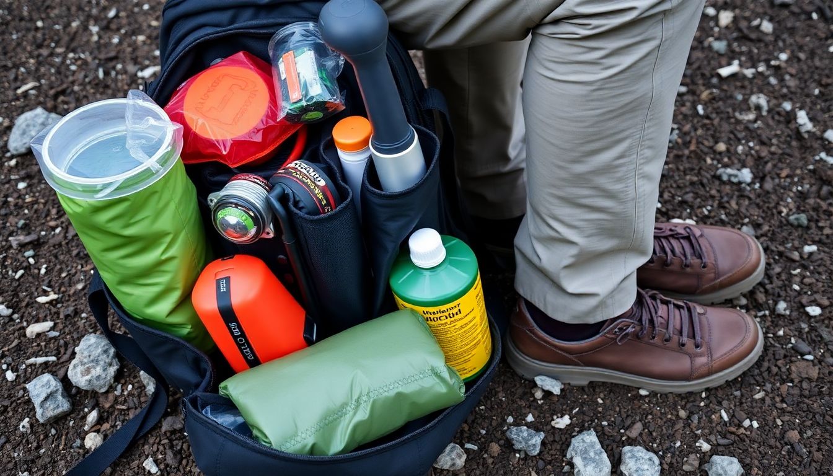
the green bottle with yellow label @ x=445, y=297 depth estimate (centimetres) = 109.6
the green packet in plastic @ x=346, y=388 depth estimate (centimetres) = 104.2
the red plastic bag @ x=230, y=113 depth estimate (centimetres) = 107.9
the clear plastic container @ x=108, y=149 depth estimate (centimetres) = 107.5
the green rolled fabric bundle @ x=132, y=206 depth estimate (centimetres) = 103.0
